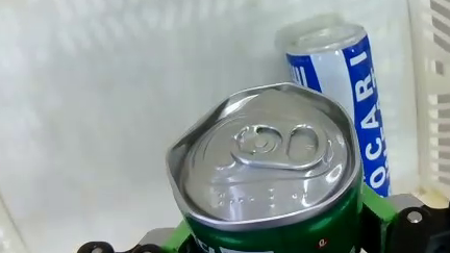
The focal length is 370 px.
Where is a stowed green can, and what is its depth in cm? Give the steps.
Position in the image: (265, 174)
Opposite edges: (182, 211), (359, 185)
Size in pixels = sqrt((359 - 182)**2 + (211 - 185)**2) = 179 px
True size ~ 5.0 cm
Depth = focal length * true size / size in pixels = 370 * 5.0 / 179 = 10.3 cm
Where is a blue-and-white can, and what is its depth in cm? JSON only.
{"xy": [329, 57], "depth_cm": 21.3}
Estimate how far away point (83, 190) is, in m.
0.24
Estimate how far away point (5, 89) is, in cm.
21.0
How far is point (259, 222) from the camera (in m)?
0.09
